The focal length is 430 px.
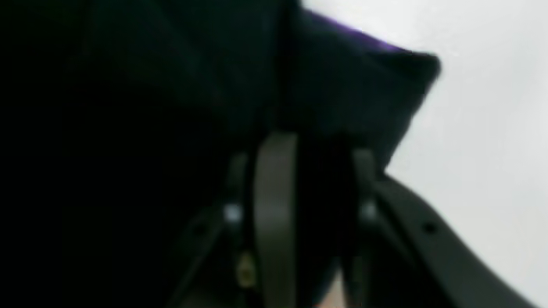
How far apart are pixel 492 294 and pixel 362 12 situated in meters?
0.116

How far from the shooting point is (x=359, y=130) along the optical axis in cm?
12.4

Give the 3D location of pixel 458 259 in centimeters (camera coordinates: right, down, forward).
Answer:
(3.1, 1.8, 6.8)

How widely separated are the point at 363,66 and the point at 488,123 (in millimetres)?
45

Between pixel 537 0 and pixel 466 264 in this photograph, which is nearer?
pixel 466 264

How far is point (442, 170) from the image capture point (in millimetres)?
131

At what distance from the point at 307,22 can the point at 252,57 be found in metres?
0.020

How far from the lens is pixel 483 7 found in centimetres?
14.4

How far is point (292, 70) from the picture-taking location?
0.435 feet

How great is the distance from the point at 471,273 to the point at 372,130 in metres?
0.065

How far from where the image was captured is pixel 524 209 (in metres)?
0.123

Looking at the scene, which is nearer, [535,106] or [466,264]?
[466,264]

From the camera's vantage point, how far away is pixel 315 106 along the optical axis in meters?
0.128

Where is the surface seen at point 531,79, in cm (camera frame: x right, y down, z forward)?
(8.4, -2.4, 13.4)

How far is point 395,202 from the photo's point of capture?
87 mm

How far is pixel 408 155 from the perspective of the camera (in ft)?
0.427

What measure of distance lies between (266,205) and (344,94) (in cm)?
4.8

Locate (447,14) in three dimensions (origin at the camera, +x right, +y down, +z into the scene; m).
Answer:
(0.060, -0.048, 0.146)

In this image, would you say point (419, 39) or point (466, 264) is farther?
point (419, 39)

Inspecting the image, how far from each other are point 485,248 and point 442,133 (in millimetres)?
38

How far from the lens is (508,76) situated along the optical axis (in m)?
0.136
